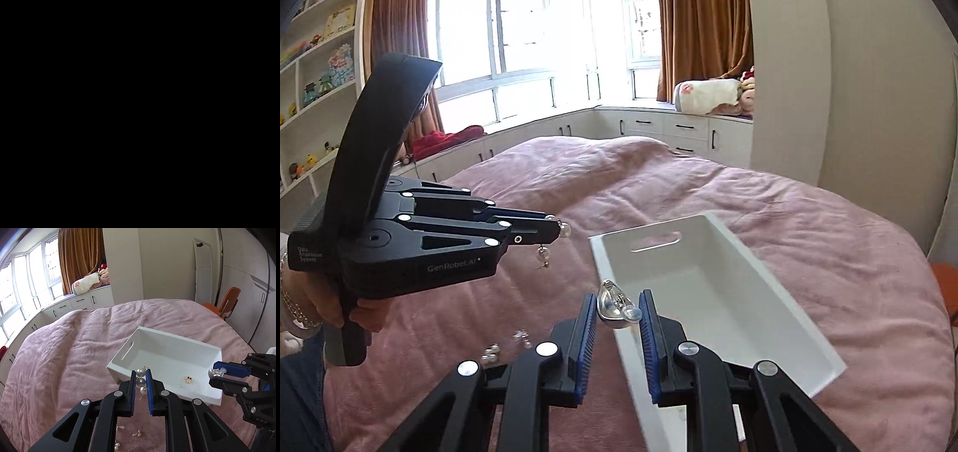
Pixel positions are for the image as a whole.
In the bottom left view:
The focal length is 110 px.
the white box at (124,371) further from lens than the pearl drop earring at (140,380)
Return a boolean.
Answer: True
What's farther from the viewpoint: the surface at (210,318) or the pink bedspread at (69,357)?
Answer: The surface at (210,318)
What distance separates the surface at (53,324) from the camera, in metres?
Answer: 0.609 m
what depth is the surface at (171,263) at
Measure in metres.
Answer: 0.996 m
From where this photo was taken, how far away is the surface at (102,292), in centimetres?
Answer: 134.3 cm
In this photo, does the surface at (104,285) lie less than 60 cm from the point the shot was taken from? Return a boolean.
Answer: False
